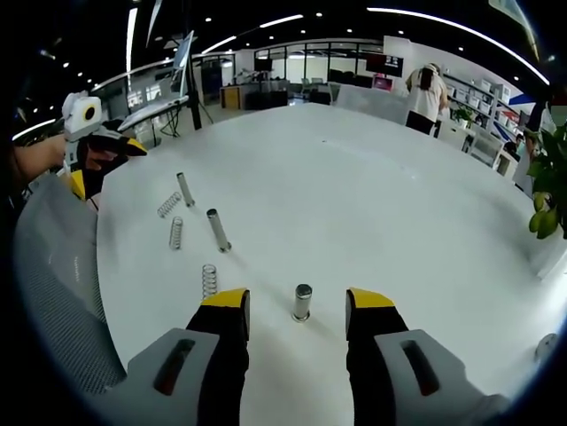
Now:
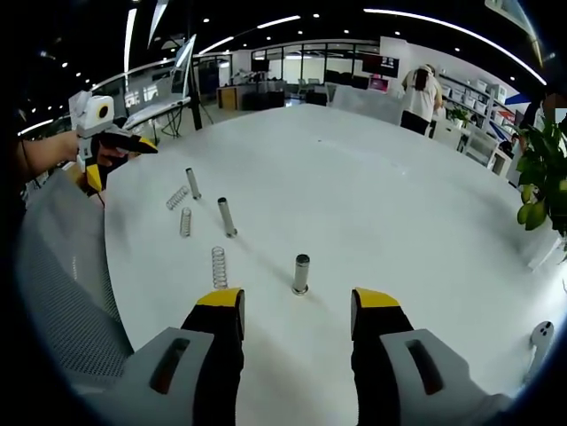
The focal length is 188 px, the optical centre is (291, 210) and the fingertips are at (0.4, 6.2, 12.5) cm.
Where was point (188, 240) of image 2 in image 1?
[178, 253]
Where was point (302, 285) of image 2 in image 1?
[303, 313]
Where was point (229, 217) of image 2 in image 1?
[220, 231]
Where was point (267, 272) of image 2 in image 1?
[264, 293]
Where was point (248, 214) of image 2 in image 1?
[244, 224]
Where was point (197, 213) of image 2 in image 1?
[189, 222]
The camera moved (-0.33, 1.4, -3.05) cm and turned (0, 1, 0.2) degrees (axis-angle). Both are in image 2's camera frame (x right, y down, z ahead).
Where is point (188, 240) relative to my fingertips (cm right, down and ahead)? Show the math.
In image 1: (178, 253)
Lens distortion: too large to triangulate
Depth ≈ 23.3 cm
Right of the camera ≈ -14.4 cm
Down from the camera ≈ 4.2 cm
Offset = (right, down, depth) − fingertips = (-14.4, 4.2, 23.3) − (0.4, 6.2, 12.5) = (-14.8, -2.0, 10.8) cm
Between the fingers? no
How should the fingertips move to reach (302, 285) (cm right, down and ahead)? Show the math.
In image 1: (303, 313)
Lens distortion: too large to triangulate
Depth ≈ 17.4 cm
Right of the camera ≈ 1.1 cm
Down from the camera ≈ 7.4 cm
Offset = (right, down, depth) − fingertips = (1.1, 7.4, 17.4) − (0.4, 6.2, 12.5) = (0.7, 1.2, 4.9) cm
Between the fingers? no
